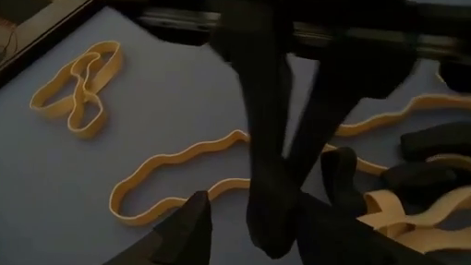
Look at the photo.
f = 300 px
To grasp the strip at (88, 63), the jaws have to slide left.
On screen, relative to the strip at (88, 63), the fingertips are lower.
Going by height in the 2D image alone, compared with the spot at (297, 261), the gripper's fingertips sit higher.
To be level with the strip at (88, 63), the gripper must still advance 33.1 cm.
